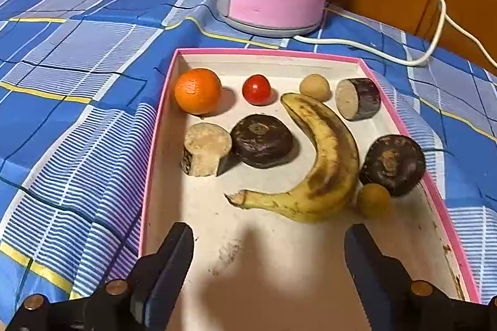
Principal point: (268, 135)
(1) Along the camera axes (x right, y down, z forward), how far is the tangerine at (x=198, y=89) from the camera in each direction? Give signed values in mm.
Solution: -53, -45, 223
